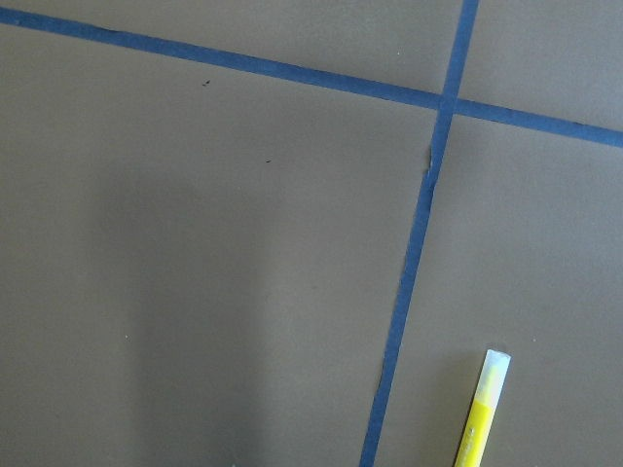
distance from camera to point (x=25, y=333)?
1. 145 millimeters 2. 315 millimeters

2.

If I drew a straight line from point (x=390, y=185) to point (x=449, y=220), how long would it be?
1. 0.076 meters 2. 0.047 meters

2.

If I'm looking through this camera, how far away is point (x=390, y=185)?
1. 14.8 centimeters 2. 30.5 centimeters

2.

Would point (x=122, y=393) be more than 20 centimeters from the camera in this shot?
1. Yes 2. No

1.

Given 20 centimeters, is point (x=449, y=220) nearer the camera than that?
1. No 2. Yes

1.

